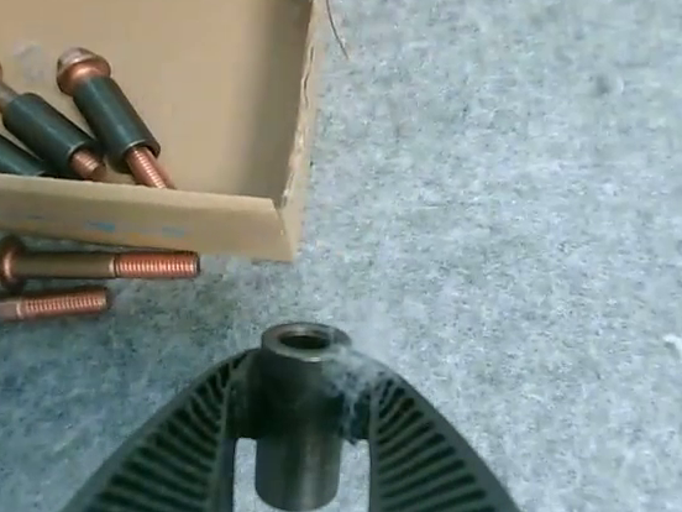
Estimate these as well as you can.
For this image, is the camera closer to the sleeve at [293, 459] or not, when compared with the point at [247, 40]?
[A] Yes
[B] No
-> [A]
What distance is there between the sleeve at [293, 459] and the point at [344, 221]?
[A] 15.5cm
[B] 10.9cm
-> [B]
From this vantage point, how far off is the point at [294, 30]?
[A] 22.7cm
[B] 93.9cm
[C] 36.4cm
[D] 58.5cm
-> [A]
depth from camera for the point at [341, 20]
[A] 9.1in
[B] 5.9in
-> [A]
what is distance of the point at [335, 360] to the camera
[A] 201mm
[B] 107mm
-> [B]
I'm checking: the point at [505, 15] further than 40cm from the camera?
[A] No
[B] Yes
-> [A]
